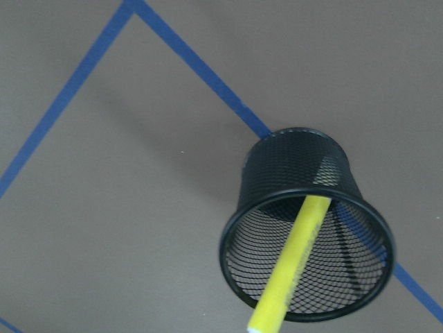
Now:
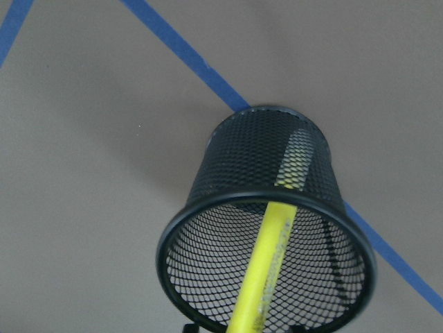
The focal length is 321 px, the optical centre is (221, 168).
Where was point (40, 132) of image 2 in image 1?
[94, 159]
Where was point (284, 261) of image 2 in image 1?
[303, 268]
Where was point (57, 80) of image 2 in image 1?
[114, 117]
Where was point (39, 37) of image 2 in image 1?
[102, 84]
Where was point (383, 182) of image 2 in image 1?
[384, 201]
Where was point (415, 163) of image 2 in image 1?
[410, 186]
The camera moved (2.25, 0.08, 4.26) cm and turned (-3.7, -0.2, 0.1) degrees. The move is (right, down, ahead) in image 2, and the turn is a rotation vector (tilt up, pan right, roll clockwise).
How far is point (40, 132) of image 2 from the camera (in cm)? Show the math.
In image 1: (94, 159)
Lens distortion: small
Without the rotation = (94, 159) rotated by (3.7, 0.2, -0.1) degrees = (95, 138)
Disparity in x = 95 - 40 = 55 px
Pixels from centre = 95 - 221 = -126 px
Depth = (focal length * move right - pixels from centre * move ahead) / disparity = (321 * 2.25 - (-126) * 4.26) / 55 = (722.25 - (-536.76)) / 55 = 1259.01 / 55 = 22.9 cm
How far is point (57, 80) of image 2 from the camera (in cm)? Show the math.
In image 1: (114, 117)
Lens distortion: small
Without the rotation = (114, 117) rotated by (3.7, 0.2, -0.1) degrees = (114, 96)
Disparity in x = 114 - 57 = 57 px
Pixels from centre = 114 - 221 = -107 px
Depth = (focal length * move right - pixels from centre * move ahead) / disparity = (321 * 2.25 - (-107) * 4.26) / 57 = (722.25 - (-455.82)) / 57 = 1178.07 / 57 = 20.7 cm
